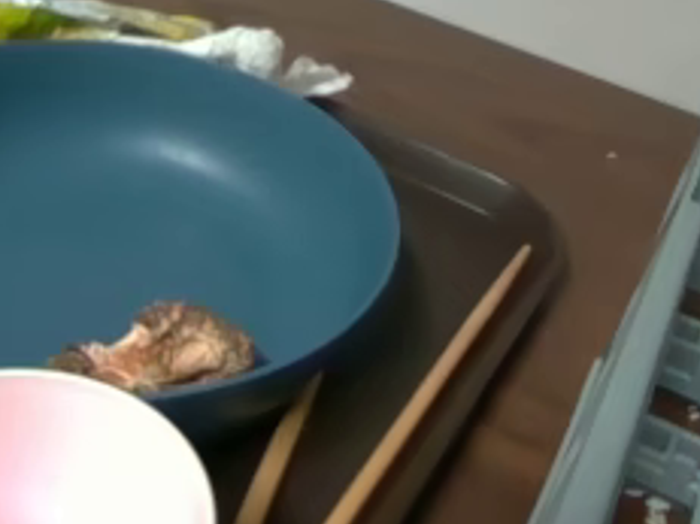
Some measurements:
pinkish cup (x, y) = x=59, y=516
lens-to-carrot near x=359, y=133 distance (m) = can't see any carrot
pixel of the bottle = bottle not visible
